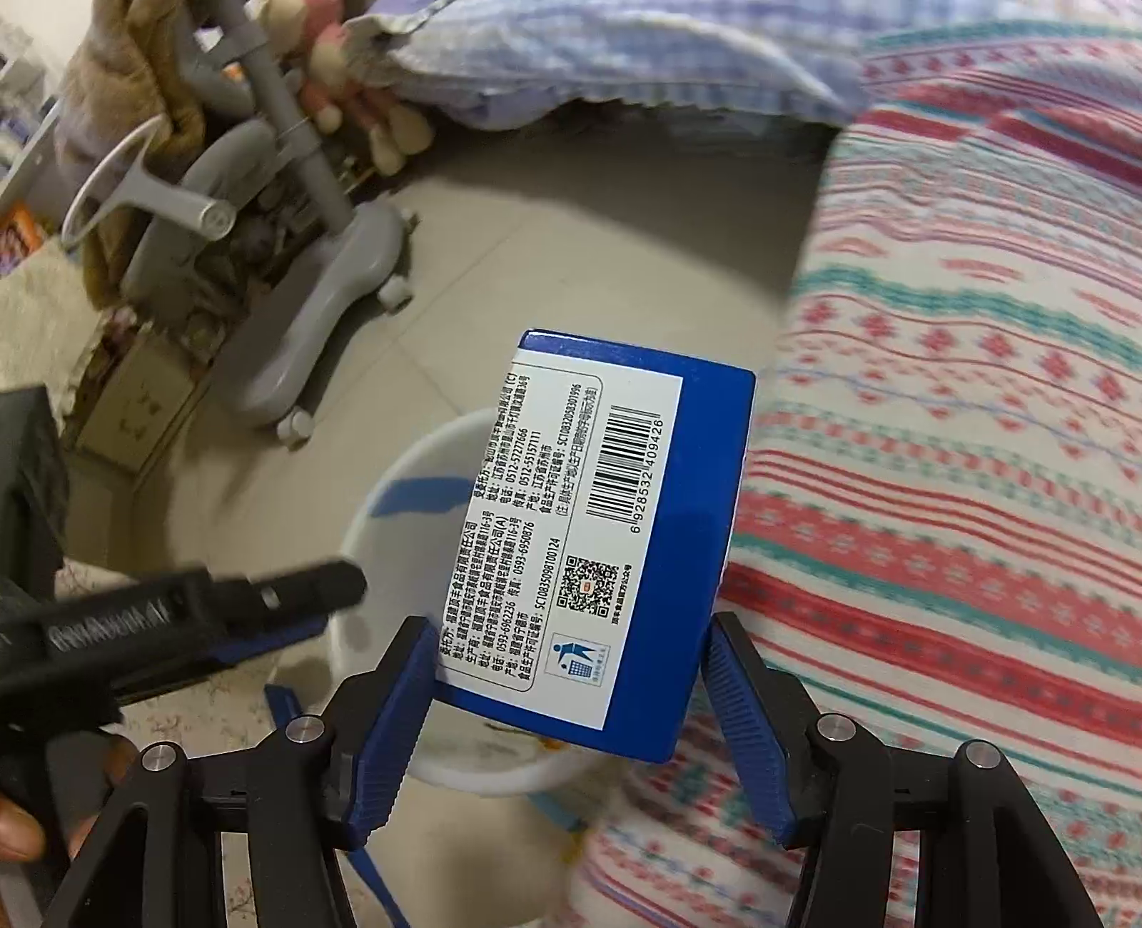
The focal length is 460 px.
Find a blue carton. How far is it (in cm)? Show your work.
Position in the image: (600, 510)
Edge pixels: (468, 511), (721, 572)
Apparent size = √((721 - 468)² + (572 - 511)²) = 260 px
Physical size ≈ 6.1 cm
Depth = focal length · physical size / apparent size = 460 · 6.1 / 260 = 10.8 cm
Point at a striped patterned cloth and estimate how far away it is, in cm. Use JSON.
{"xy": [937, 555], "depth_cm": 11.6}
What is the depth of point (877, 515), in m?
0.134
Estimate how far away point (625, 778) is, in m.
0.134
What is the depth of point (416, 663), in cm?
9.2
